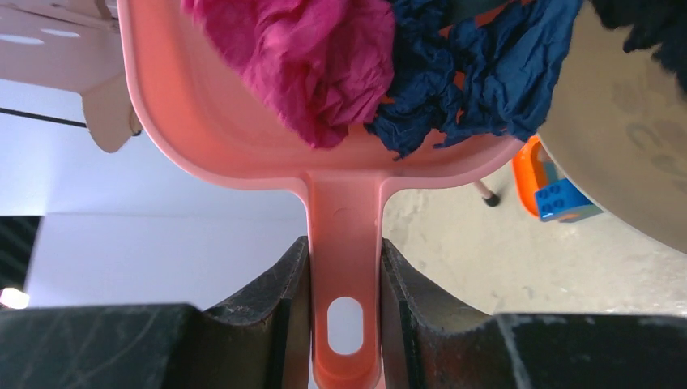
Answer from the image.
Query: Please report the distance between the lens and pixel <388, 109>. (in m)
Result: Around 0.116 meters
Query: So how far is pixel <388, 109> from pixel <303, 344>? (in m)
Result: Around 0.077 meters
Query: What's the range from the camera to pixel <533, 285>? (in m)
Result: Around 0.462 meters
